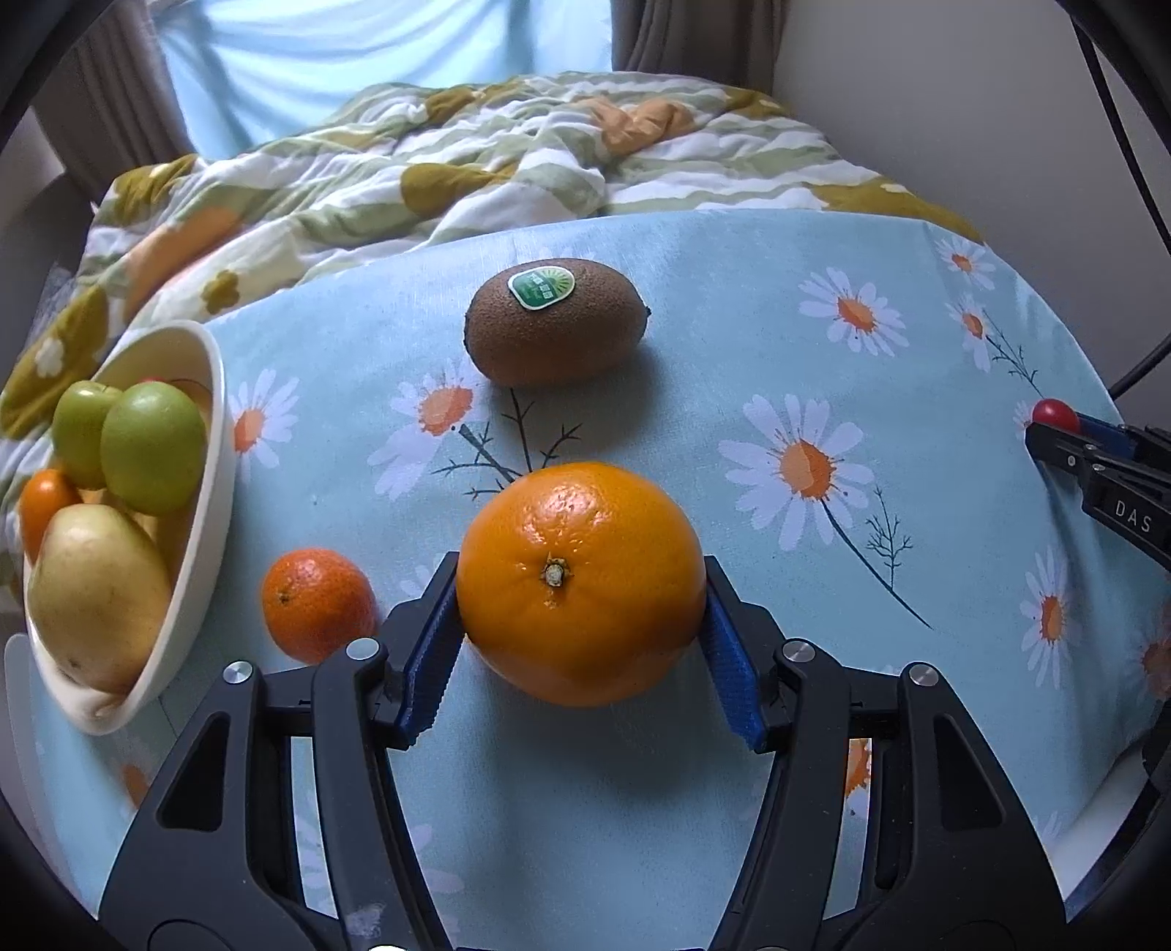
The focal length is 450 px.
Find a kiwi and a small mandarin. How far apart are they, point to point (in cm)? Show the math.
Kiwi: pixel (555, 320), depth ≈ 13.8 cm
Small mandarin: pixel (317, 603), depth ≈ 10.0 cm
Offset across the image ≈ 10.2 cm
Depth offset = 13.8 − 10.0 = 3.8 cm
Distance = √(offset across the image² + depth offset²) = √(10.2² + 3.8²) = 10.9 cm
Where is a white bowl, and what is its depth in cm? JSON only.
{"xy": [213, 468], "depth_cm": 11.2}
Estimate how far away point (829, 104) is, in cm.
71.9
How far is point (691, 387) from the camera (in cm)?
16.4
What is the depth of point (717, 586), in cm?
10.0
